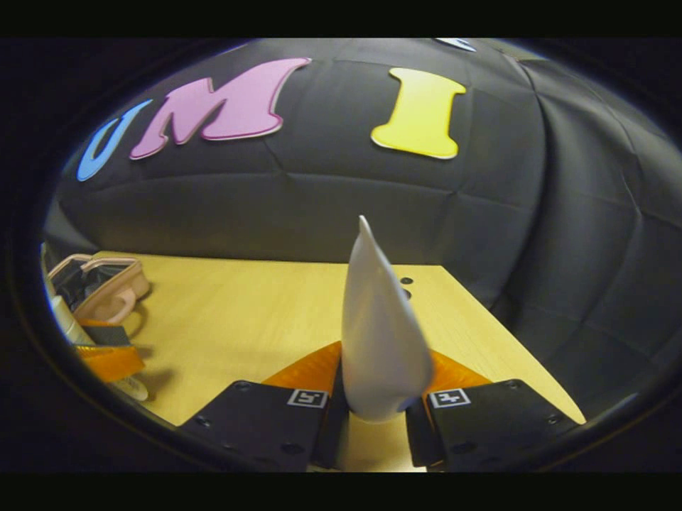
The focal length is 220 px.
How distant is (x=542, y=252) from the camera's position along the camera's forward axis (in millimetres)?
376

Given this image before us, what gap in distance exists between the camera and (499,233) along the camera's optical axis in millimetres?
411

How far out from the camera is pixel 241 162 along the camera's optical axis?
0.319 m

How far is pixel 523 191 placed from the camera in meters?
0.346

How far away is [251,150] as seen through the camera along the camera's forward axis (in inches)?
12.10

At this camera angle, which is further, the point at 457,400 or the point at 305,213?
the point at 305,213

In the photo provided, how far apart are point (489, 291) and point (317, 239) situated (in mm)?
509

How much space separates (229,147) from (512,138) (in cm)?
58.5

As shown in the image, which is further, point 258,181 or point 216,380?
point 258,181

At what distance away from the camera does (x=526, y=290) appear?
42.1 centimetres

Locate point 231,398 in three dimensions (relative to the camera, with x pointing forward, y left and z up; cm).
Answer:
(5.6, 4.9, -6.2)

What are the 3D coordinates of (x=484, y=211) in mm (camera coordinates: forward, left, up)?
(381, -306, 117)

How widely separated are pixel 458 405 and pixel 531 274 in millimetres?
597

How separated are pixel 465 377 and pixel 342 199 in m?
0.353

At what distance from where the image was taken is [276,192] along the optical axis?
35.6 centimetres

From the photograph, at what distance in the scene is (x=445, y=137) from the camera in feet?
0.975
